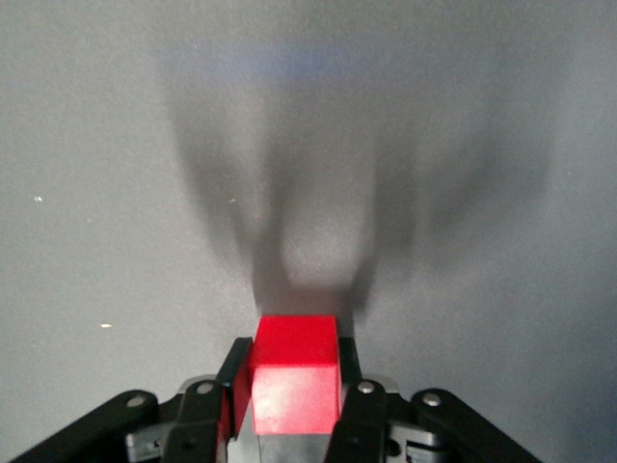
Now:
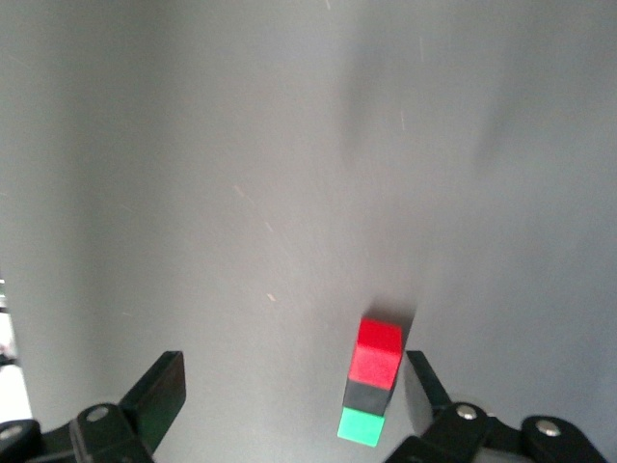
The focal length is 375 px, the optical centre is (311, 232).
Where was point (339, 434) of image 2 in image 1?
out of view
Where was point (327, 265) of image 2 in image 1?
[175, 243]
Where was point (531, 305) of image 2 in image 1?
[565, 222]
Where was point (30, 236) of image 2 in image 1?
out of view
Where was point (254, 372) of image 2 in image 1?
hidden
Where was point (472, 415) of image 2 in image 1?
on the gripper
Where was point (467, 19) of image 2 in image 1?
out of view
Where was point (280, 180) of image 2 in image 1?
[15, 93]
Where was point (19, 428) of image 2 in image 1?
on the gripper
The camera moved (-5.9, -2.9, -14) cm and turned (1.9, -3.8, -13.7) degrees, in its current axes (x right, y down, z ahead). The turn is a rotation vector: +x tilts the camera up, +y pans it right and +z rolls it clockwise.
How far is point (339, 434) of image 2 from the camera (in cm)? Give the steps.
In image 1: out of view, so can't triangulate
Estimated depth ~ 30.9 cm
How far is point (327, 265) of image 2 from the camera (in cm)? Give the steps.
In image 1: (175, 243)
Lens distortion: small
Without the rotation = (175, 243) rotated by (-1.9, 3.8, 13.7) degrees = (202, 226)
Shift in x = 202 - 327 = -125 px
Pixels from centre = 202 - 311 = -109 px
Depth = (focal length * move right - pixels from centre * move ahead) / shift = (375 * (-5.9) - (-109) * (-14)) / (-125) = (-2212.5 - 1526) / (-125) = -3738.5 / (-125) = 29.9 cm
